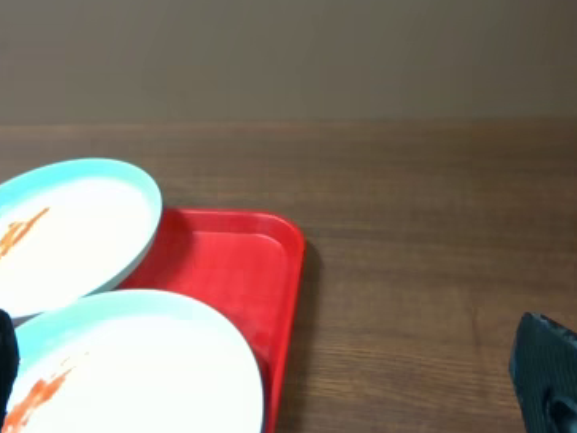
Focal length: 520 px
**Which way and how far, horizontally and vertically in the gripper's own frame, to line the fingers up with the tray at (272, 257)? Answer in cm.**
right by 0.5, down by 17.6

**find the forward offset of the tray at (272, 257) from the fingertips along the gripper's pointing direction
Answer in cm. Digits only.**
26.1

